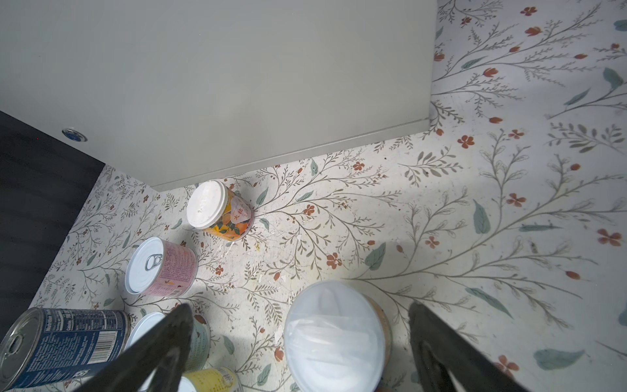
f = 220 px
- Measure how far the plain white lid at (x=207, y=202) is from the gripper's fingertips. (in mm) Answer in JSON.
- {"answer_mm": 240}
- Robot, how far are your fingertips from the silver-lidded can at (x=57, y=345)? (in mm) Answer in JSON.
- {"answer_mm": 386}
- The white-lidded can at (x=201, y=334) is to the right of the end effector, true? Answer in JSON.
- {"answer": false}
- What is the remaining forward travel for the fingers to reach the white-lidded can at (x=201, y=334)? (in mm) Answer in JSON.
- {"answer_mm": 115}
